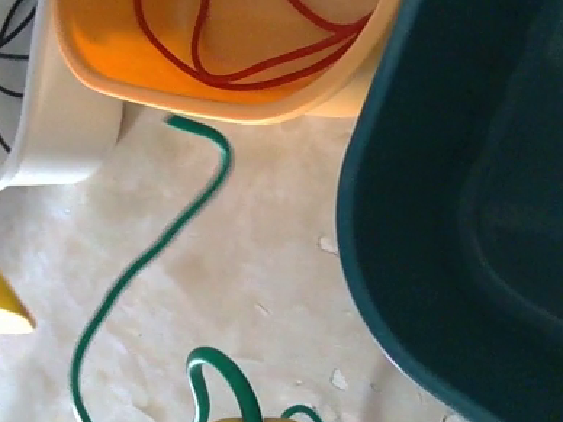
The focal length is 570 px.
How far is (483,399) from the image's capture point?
0.448 feet

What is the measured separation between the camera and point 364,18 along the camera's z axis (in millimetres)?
218

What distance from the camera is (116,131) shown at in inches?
11.86

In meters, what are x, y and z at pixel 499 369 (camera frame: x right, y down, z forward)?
(0.058, 0.043, 0.155)

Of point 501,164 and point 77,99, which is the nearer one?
point 501,164

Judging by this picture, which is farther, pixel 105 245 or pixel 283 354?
pixel 105 245

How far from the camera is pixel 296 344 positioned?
0.789 ft

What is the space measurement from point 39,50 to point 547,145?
0.201 metres

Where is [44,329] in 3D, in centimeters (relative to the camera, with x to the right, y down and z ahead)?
(-14.9, 7.5, 34.7)

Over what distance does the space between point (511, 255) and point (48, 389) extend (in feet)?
0.933

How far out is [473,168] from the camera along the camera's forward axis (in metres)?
0.194

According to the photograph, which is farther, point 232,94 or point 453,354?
point 232,94

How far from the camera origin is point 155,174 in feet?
0.958

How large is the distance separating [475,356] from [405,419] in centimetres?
6.8

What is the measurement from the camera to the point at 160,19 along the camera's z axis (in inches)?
10.51

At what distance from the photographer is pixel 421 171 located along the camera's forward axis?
17.4 centimetres

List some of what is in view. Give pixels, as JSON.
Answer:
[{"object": "red cable", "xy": [261, 68]}]

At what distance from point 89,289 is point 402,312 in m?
0.221
